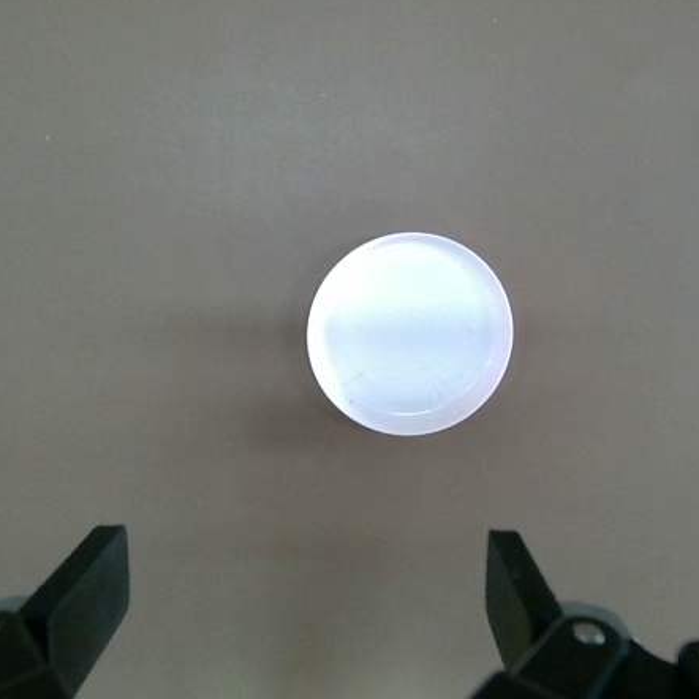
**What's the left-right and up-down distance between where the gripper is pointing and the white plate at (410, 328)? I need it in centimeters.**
It needs 6.6 cm to the right and 0.8 cm up.

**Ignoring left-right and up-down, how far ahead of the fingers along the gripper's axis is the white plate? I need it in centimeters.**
About 39.7 cm, forward only.

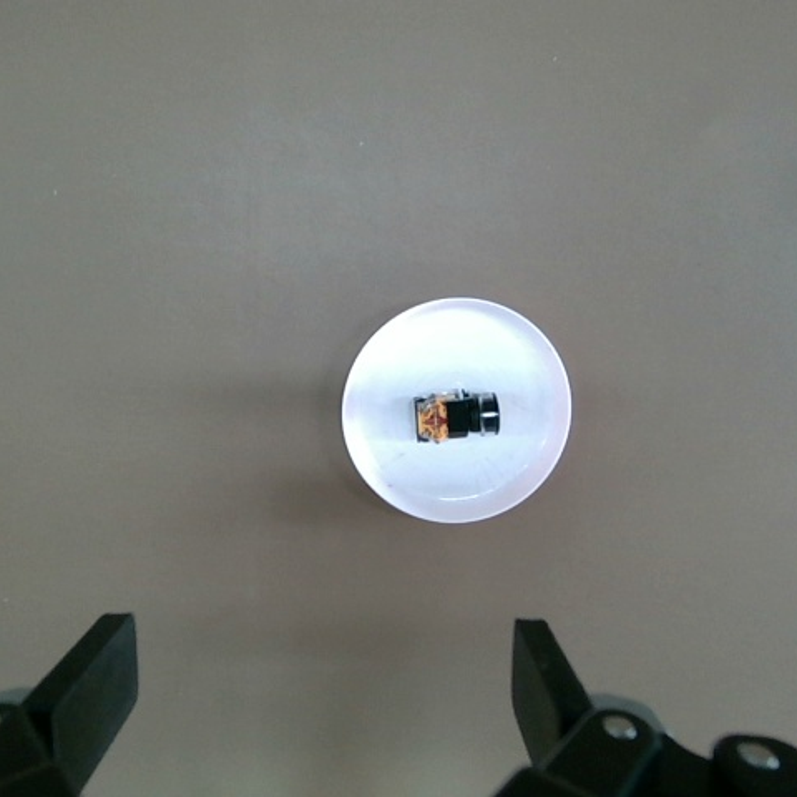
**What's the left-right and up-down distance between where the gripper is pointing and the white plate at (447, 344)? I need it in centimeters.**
It needs 7.4 cm to the right and 6.4 cm up.

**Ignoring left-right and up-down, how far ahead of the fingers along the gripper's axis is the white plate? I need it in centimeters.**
About 36.2 cm, forward only.

